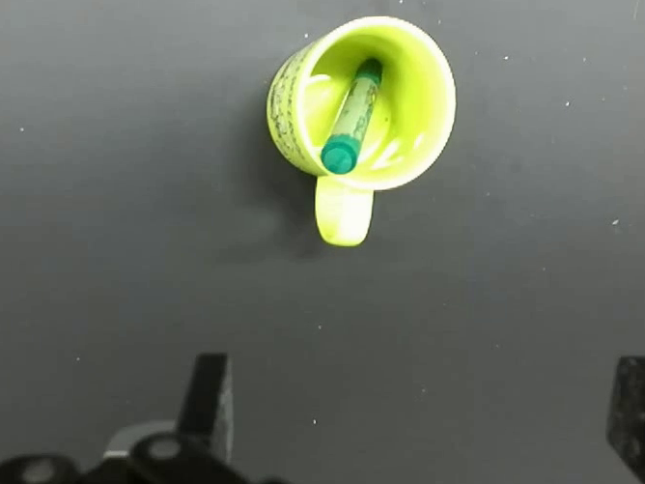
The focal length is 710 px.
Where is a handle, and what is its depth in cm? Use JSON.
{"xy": [354, 210], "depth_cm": 39.2}
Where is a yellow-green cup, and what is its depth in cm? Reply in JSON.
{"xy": [415, 105], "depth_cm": 41.4}
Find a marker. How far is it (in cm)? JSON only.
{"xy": [342, 149], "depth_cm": 35.1}
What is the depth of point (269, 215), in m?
0.464
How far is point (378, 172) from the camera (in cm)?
40.9
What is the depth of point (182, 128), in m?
0.440
